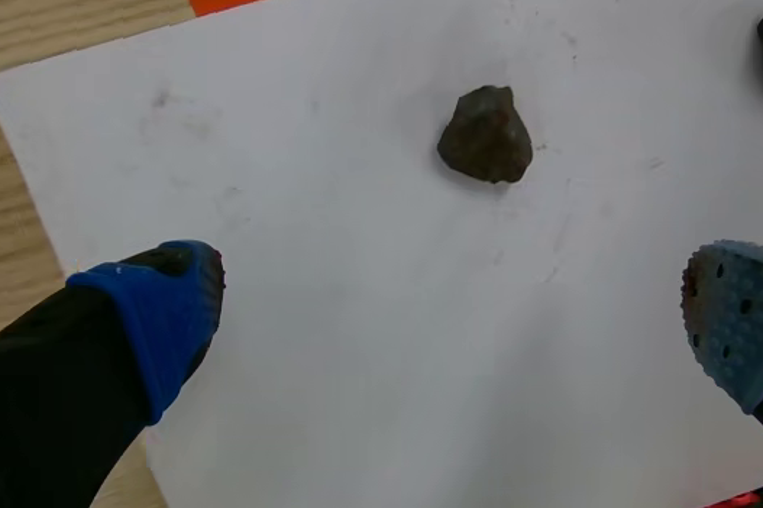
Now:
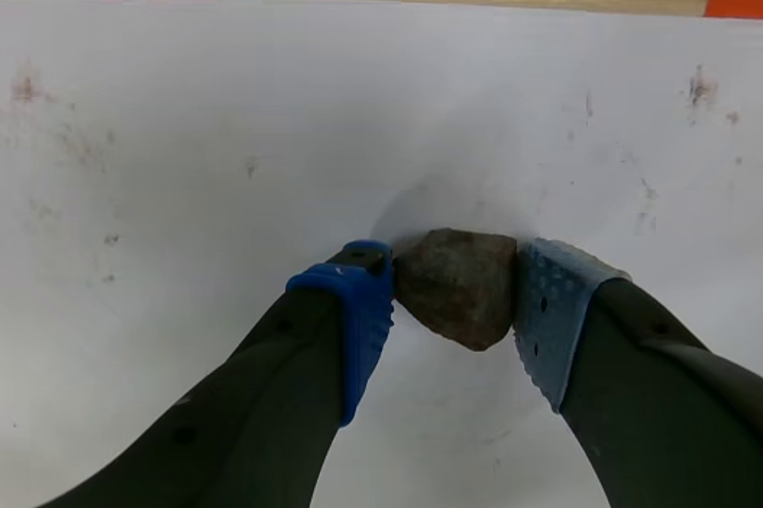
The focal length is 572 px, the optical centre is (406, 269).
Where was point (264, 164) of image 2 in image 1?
[321, 100]
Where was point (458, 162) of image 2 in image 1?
[444, 59]
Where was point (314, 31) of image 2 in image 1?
[331, 2]
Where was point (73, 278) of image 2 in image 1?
[208, 232]
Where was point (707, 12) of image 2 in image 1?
out of view
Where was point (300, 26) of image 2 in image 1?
[322, 2]
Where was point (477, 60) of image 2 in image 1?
out of view
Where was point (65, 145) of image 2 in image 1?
[190, 129]
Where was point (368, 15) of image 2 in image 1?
out of view
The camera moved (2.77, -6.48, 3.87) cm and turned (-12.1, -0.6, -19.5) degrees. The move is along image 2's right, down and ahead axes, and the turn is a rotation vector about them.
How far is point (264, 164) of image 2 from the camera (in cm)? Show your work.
Same point in image 1: (321, 100)
Lens distortion: small
With the camera's turn undone = (321, 100) rotated by (12.1, 0.6, 19.5) degrees = (408, -60)
Shift in y = -60 − 164 = -224 px
Pixels from centre = -60 − 269 = -329 px
Depth = (focal length × move down − pixels from centre × move ahead) / shift = (572 × (-6.48) − (-329) × 3.87) / (-224) = (-3706.56 − (-1273.23)) / (-224) = -2433.33 / (-224) = 10.9 cm
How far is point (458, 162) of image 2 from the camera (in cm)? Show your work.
Same point in image 1: (444, 59)
Lens distortion: small
With the camera's turn undone = (444, 59) rotated by (12.1, 0.6, 19.5) degrees = (551, -60)
Shift in y = -60 − 162 = -222 px
Pixels from centre = -60 − 269 = -329 px
Depth = (focal length × move down − pixels from centre × move ahead) / shift = (572 × (-6.48) − (-329) × 3.87) / (-222) = (-3706.56 − (-1273.23)) / (-222) = -2433.33 / (-222) = 11.0 cm
